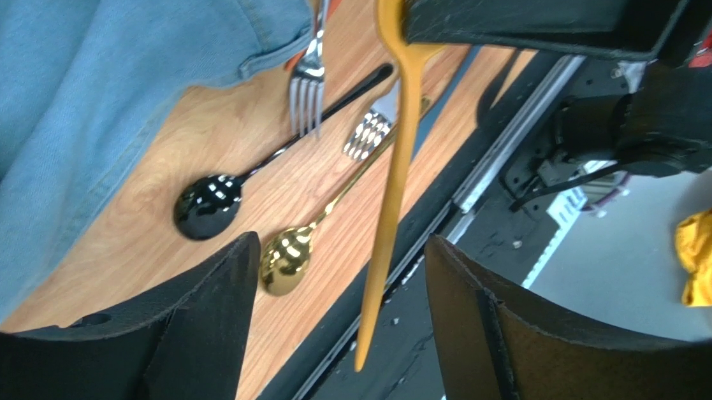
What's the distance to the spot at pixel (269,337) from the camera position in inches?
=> I'd say 12.8 inches.
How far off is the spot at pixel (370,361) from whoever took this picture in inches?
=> Close to 14.5 inches.
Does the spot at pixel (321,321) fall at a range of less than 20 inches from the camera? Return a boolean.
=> True
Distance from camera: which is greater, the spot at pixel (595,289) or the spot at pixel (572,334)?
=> My answer is the spot at pixel (595,289).
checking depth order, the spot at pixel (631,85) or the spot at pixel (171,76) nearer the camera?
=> The spot at pixel (171,76) is closer to the camera.
